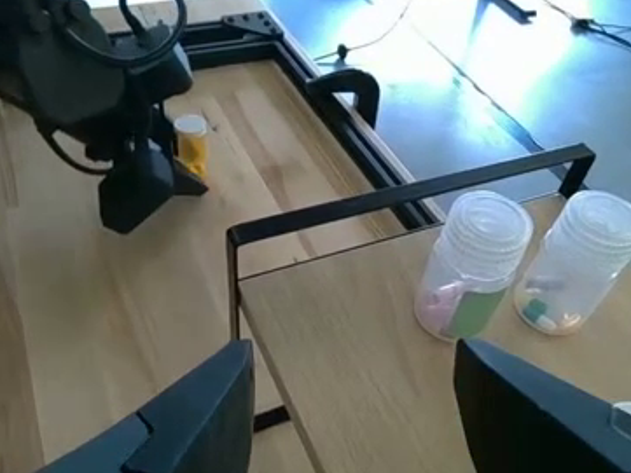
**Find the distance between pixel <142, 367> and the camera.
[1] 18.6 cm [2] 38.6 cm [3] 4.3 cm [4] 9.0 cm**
[2]

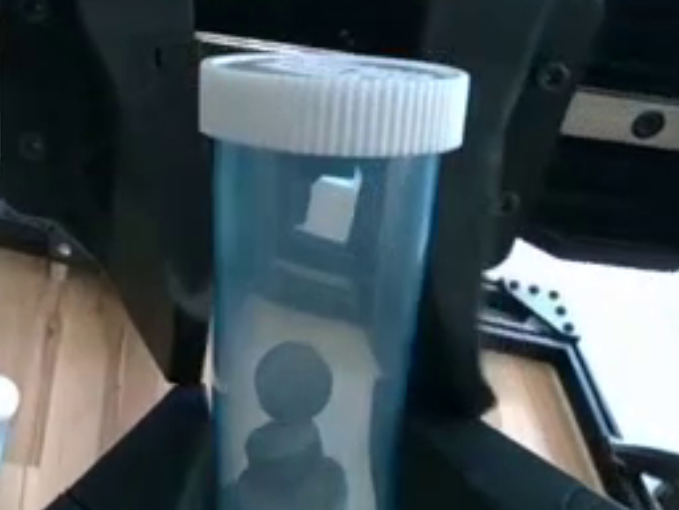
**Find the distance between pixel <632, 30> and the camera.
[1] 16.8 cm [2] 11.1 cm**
[1]

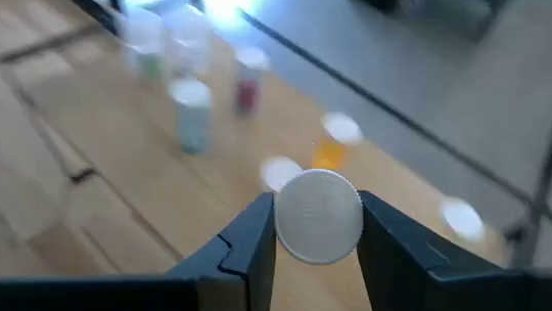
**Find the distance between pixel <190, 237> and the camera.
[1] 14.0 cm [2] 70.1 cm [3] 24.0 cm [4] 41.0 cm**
[3]

